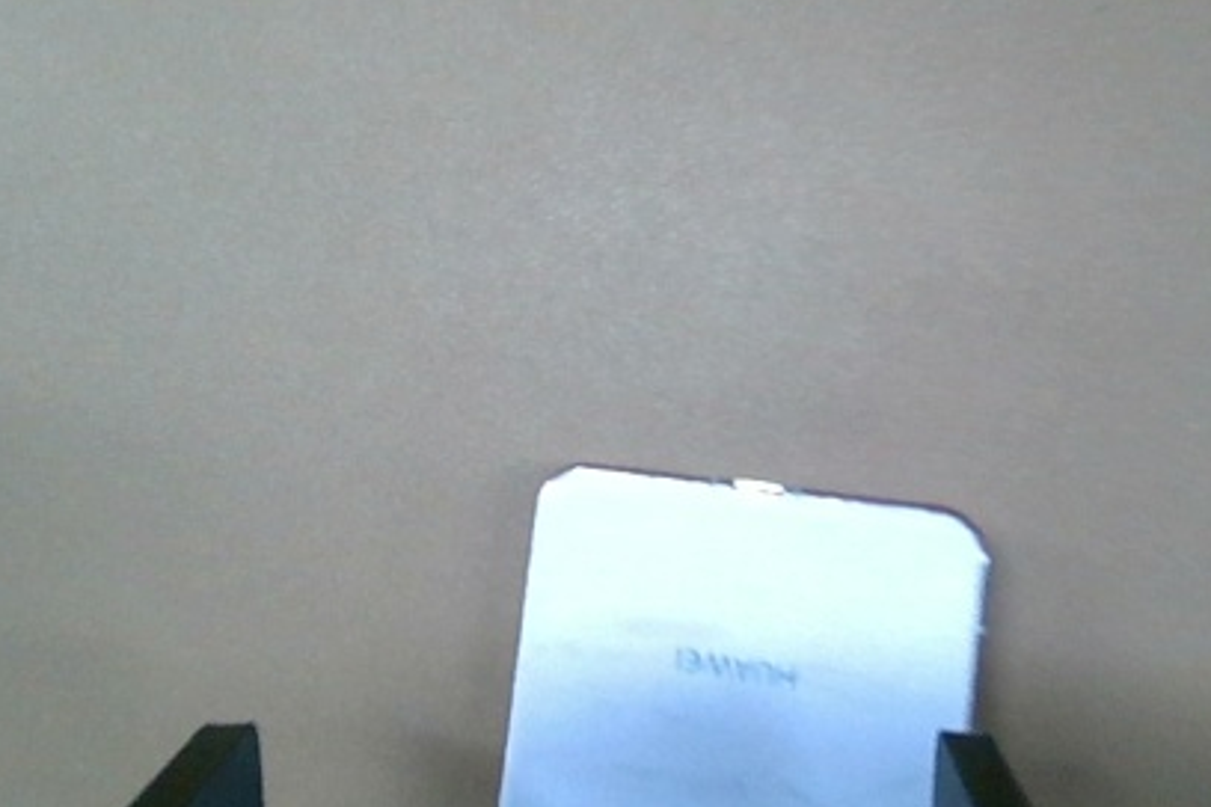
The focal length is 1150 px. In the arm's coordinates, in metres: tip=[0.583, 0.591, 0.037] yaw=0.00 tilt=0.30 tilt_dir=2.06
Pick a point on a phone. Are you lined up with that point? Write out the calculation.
Phone: at (740, 737)
Where the gripper would land: (645, 722)
Gap right in the picture ≈ 0.016 m
Gap up in the picture ≈ -0.002 m
Picture right, in the arm's axes = (cos(yaw), sin(yaw)) = (cos(0.00), sin(0.00)) = (1.000, 0.000)
Picture up, in the arm's axes = (-sin(yaw), cos(yaw)) = (0.000, 1.000)
Move = gap right * picture right + gap up * picture up = 0.016 * (1.000, 0.000) + (-0.002) * (0.000, 1.000) = (0.016, -0.002) m
Target = tip + move = (0.583, 0.591) + (0.016, -0.002) = (0.599, 0.589) m
Length of the move = sqrt(0.016^2 + (-0.002)^2) = 0.016 m
Lined up (within 0.02 m)? 0.016 < 0.02, so yes
